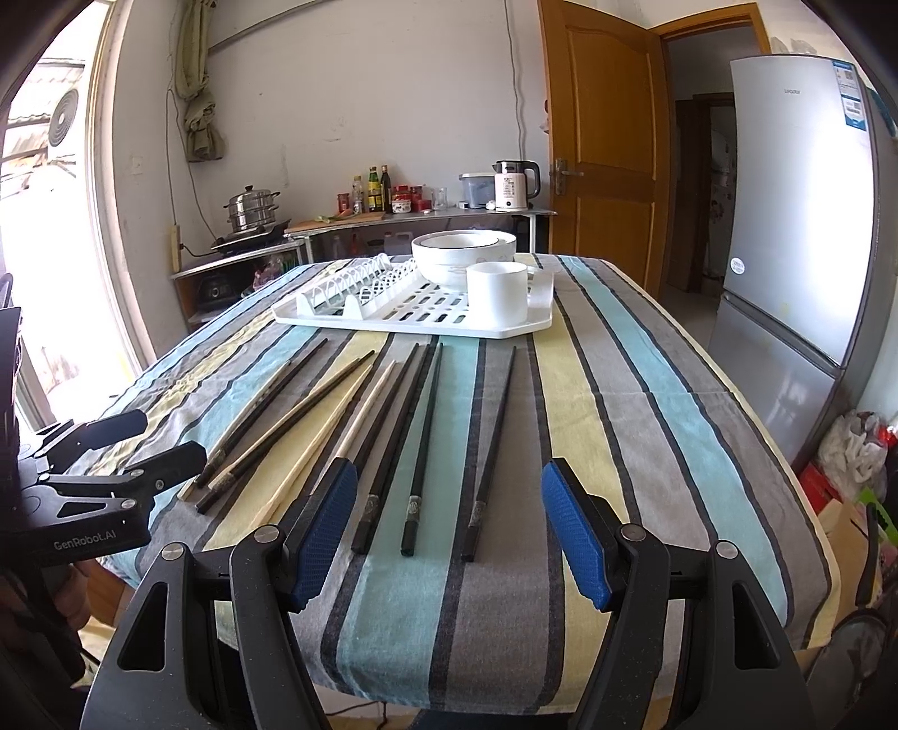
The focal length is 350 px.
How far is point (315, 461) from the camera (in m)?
0.227
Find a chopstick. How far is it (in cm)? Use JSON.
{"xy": [469, 548], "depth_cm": 16.4}
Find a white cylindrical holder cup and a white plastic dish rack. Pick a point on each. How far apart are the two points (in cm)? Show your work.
White cylindrical holder cup: pixel (497, 284), depth ≈ 34.6 cm
White plastic dish rack: pixel (379, 295), depth ≈ 45.3 cm
Offset across the image ≈ 14.4 cm
Depth offset = 45.3 - 34.6 = 10.7 cm
Distance = sqrt(offset across the image^2 + depth offset^2) = sqrt(14.4^2 + 10.7^2) = 17.9 cm
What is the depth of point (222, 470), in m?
0.217
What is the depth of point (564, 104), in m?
1.173
